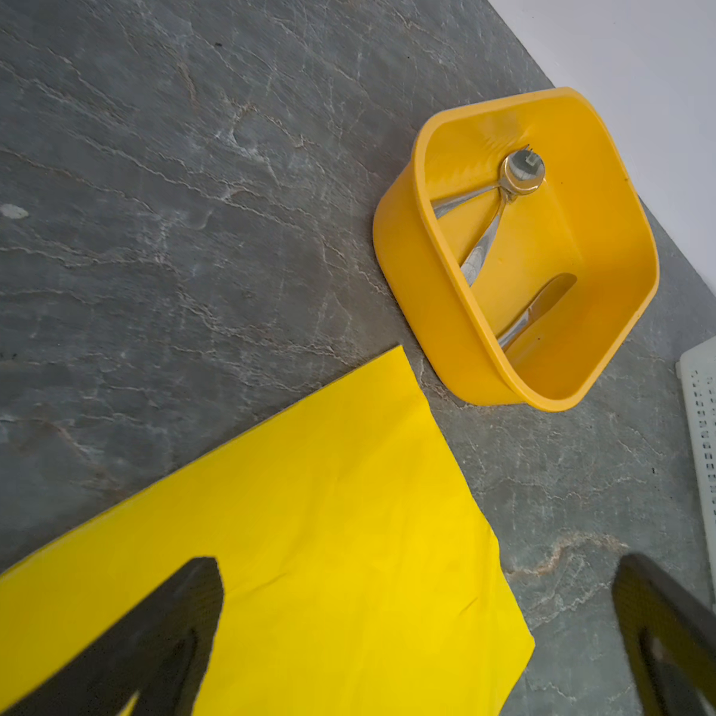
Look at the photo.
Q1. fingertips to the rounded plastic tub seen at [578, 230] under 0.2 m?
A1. no

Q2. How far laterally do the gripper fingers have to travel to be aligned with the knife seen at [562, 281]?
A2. 144 mm to the right

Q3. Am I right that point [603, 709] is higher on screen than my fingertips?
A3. no

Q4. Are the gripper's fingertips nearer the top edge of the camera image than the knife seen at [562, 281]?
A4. no

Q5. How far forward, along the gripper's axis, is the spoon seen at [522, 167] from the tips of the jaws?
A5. 296 mm

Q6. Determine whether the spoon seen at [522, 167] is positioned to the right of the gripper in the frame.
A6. yes

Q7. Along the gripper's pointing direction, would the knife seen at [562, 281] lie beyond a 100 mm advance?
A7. yes

